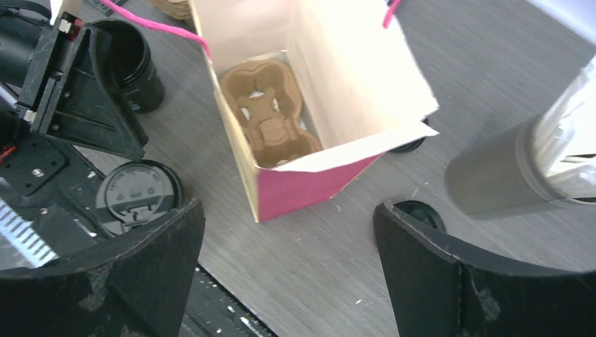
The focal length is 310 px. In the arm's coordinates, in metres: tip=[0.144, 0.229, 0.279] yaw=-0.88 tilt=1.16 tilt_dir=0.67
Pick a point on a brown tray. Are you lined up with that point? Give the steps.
Brown tray: at (270, 119)
Where the gripper would land, going straight down: (281, 243)
Error right in the image ≈ -0.017 m
Error up in the image ≈ 0.165 m
Image right, in the arm's axes = (cos(yaw), sin(yaw)) = (cos(-0.88), sin(-0.88)) = (0.637, -0.771)
Image up, in the arm's axes = (-sin(yaw), cos(yaw)) = (0.771, 0.637)
Move = error right · image right + error up · image up = -0.017 · (0.637, -0.771) + 0.165 · (0.771, 0.637) = (0.116, 0.118) m
Target = tip + move = (0.144, 0.229) + (0.116, 0.118) = (0.260, 0.347) m
Length of the move = √(0.116² + 0.118²) = 0.165 m
Lined up (within 0.02 m)? 0.165 ≥ 0.02, so no
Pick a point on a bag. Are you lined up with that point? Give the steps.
Bag: at (337, 77)
Where the gripper would land, going straight down: (281, 243)
Error right in the image ≈ 0.049 m
Error up in the image ≈ 0.146 m
Image right, in the arm's axes = (cos(yaw), sin(yaw)) = (cos(-0.88), sin(-0.88)) = (0.637, -0.771)
Image up, in the arm's axes = (-sin(yaw), cos(yaw)) = (0.771, 0.637)
Move = error right · image right + error up · image up = 0.049 · (0.637, -0.771) + 0.146 · (0.771, 0.637) = (0.144, 0.055) m
Target = tip + move = (0.144, 0.229) + (0.144, 0.055) = (0.288, 0.284) m
Length of the move = √(0.144² + 0.055²) = 0.154 m
Lined up (within 0.02 m)? 0.154 ≥ 0.02, so no
